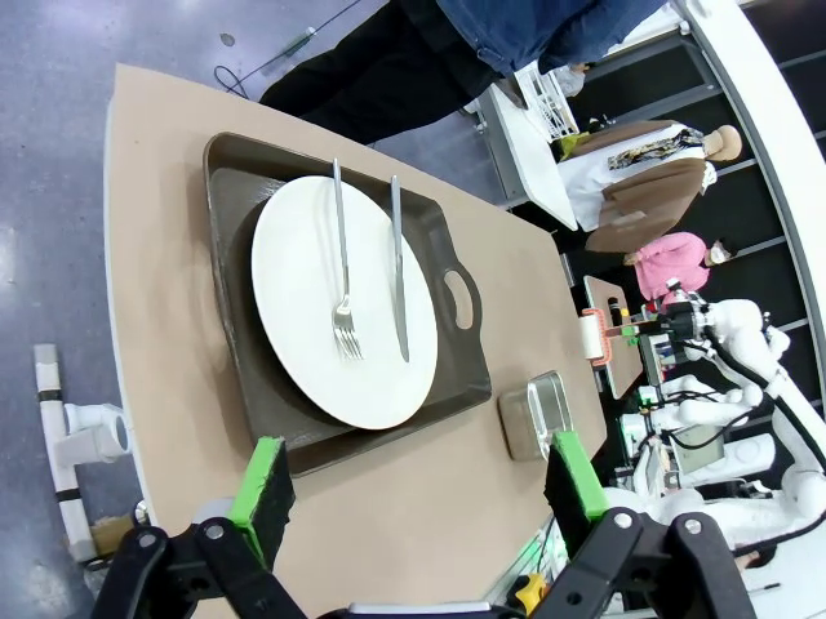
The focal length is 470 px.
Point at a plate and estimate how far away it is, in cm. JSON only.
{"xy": [311, 324], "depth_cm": 40.2}
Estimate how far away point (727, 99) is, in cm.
332.5
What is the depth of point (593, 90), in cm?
399.6
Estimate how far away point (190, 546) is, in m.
0.091
